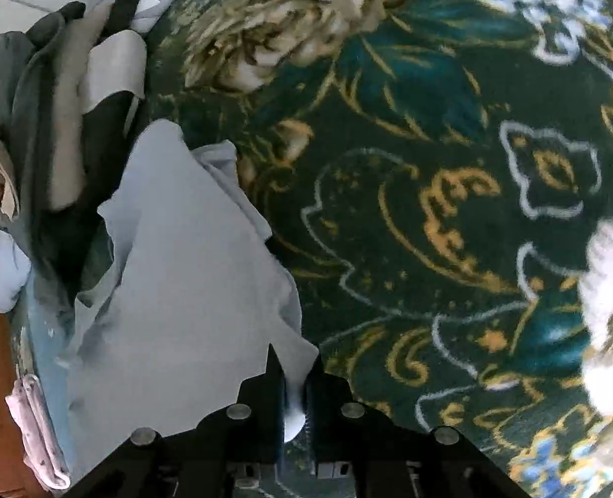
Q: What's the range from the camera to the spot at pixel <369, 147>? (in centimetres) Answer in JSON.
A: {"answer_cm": 14.4}
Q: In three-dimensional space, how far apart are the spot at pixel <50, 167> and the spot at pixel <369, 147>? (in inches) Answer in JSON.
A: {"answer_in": 12.2}
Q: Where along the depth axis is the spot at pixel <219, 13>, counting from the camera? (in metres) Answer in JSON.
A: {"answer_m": 0.240}
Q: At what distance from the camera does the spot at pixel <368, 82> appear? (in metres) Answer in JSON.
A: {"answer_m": 0.148}
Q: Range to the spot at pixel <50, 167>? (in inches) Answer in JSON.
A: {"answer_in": 9.0}
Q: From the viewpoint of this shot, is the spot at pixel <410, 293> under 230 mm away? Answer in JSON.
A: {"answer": true}
